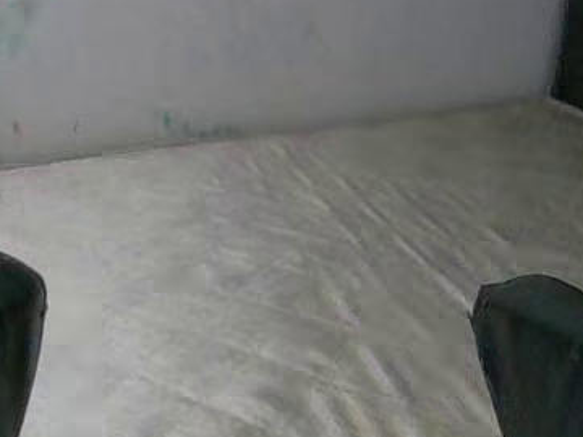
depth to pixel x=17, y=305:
8.4 cm
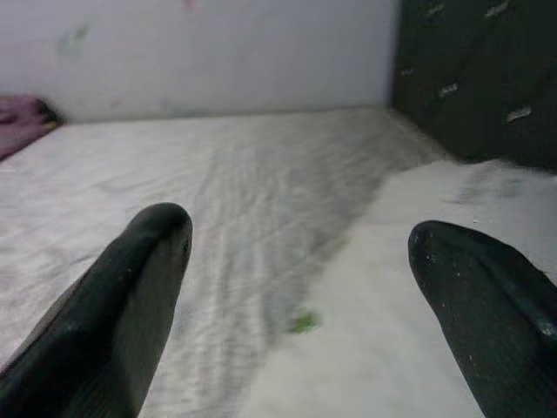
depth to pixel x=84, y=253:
63.2 cm
